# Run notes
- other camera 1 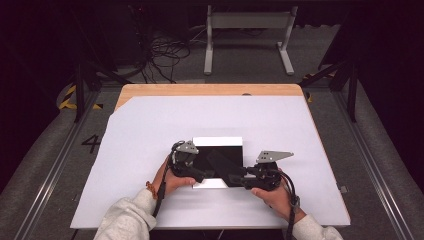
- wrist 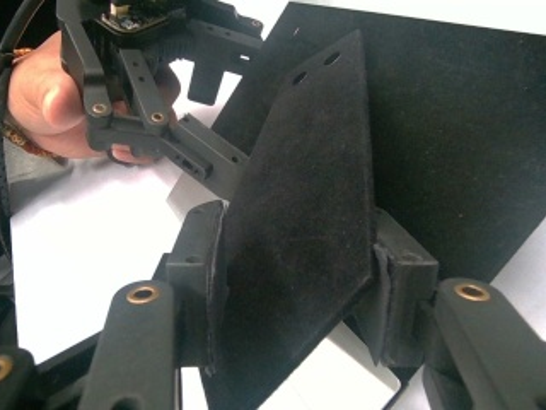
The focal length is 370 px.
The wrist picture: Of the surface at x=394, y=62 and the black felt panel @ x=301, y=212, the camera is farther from the surface at x=394, y=62.
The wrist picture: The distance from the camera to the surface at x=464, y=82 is 10 cm.
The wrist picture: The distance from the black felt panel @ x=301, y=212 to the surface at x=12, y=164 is 26 cm.
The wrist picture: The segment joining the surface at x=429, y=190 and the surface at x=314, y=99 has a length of 5 cm.
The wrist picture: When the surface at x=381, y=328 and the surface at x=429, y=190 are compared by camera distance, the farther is the surface at x=429, y=190.
